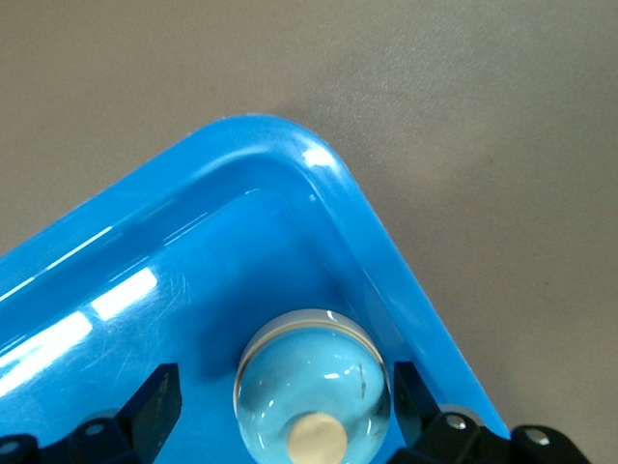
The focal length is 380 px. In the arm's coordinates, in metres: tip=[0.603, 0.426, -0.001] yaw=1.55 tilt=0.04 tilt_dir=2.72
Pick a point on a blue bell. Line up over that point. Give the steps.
Blue bell: at (314, 382)
Spot straight below the gripper: (286, 369)
Offset right in the picture ≈ 0.011 m
Offset up in the picture ≈ 0.012 m (measured in the arm's xy plane; from this camera angle, the point appears below the landing spot)
Picture right, in the arm's axes = (cos(yaw), sin(yaw)) = (cos(1.55), sin(1.55)) = (0.021, 1.000)
Picture up, in the arm's axes = (-sin(yaw), cos(yaw)) = (-1.000, 0.021)
Move = offset right × picture right + offset up × picture up = 0.011 × (0.021, 1.000) + 0.012 × (-1.000, 0.021) = (-0.012, 0.011) m
New position = tip + move = (0.603, 0.426) + (-0.012, 0.011) = (0.591, 0.437) m
Length of the move = √((-0.012)² + 0.011²) = 0.016 m
Lined up already (within 0.02 m)? 0.016 < 0.02, so yes
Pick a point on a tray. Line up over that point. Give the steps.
Tray: at (406, 280)
Spot straight below the gripper: (286, 369)
Offset right in the picture ≈ 0.043 m
Offset up in the picture ≈ 0.046 m
Picture right, in the arm's axes = (cos(yaw), sin(yaw)) = (cos(1.55), sin(1.55)) = (0.021, 1.000)
Picture up, in the arm's axes = (-sin(yaw), cos(yaw)) = (-1.000, 0.021)
Move = offset right × picture right + offset up × picture up = 0.043 × (0.021, 1.000) + 0.046 × (-1.000, 0.021) = (-0.045, 0.044) m
New position = tip + move = (0.603, 0.426) + (-0.045, 0.044) = (0.558, 0.470) m
Length of the move = √((-0.045)² + 0.044²) = 0.063 m
Lined up already (within 0.02 m)? 0.063 ≥ 0.02, so no
